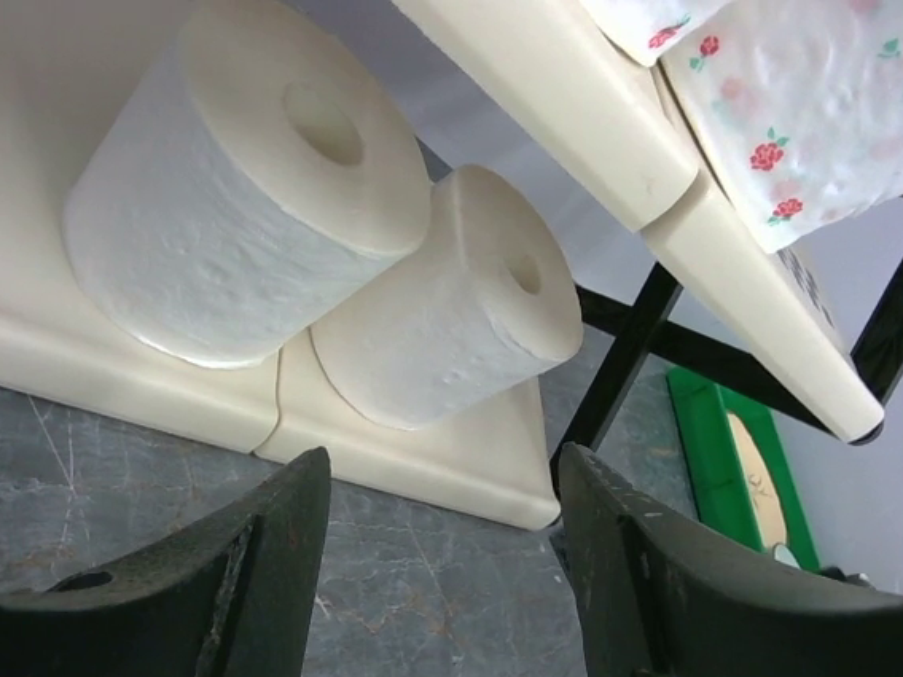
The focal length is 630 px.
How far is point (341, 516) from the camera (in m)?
0.33
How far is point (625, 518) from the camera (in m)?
0.10
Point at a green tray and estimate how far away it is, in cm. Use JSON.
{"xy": [723, 502], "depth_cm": 69.8}
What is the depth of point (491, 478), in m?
0.40
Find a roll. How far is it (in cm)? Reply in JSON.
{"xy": [257, 183], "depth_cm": 19.2}
